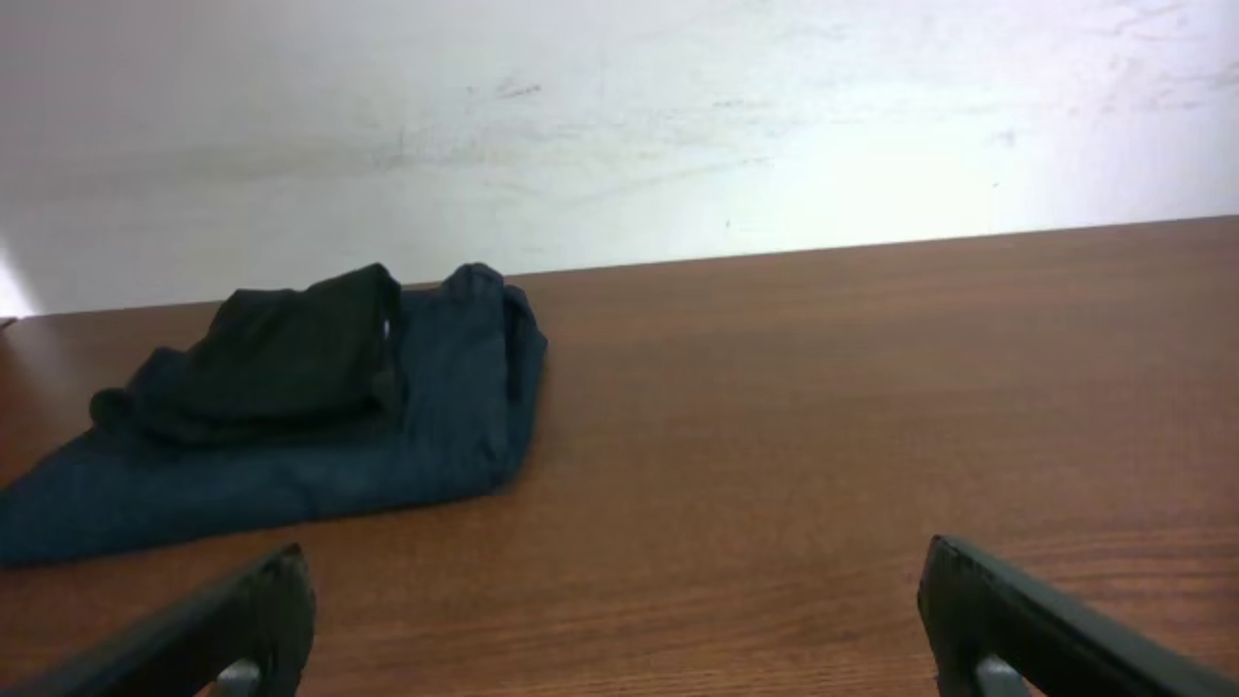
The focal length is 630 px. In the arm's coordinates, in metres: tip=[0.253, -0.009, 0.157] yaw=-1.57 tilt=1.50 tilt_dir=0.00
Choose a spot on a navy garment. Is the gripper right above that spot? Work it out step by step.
Navy garment: at (122, 494)
Where the gripper would land: below the image
Gap right in the image ≈ -0.264 m
Gap up in the image ≈ 0.173 m
Image right, in the arm's axes = (cos(yaw), sin(yaw)) = (cos(-1.57), sin(-1.57)) = (0.001, -1.000)
Image up, in the arm's axes = (-sin(yaw), cos(yaw)) = (1.000, 0.001)
Move = gap right × image right + gap up × image up = -0.264 × (0.001, -1.000) + 0.173 × (1.000, 0.001) = (0.173, 0.264) m
Goal = tip + move = (0.253, -0.009) + (0.173, 0.264) = (0.426, 0.255) m
Length of the move = √(0.173² + 0.264²) = 0.316 m
Lined up (within 0.02 m)? 0.316 ≥ 0.02, so no
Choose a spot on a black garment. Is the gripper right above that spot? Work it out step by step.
Black garment: at (285, 376)
Where the gripper would land: below the image
Gap right in the image ≈ -0.205 m
Gap up in the image ≈ 0.246 m
Image right, in the arm's axes = (cos(yaw), sin(yaw)) = (cos(-1.57), sin(-1.57)) = (0.001, -1.000)
Image up, in the arm's axes = (-sin(yaw), cos(yaw)) = (1.000, 0.001)
Move = gap right × image right + gap up × image up = -0.205 × (0.001, -1.000) + 0.246 × (1.000, 0.001) = (0.246, 0.205) m
Goal = tip + move = (0.253, -0.009) + (0.246, 0.205) = (0.499, 0.196) m
Length of the move = √(0.246² + 0.205²) = 0.320 m
Lined up (within 0.02 m)? 0.320 ≥ 0.02, so no
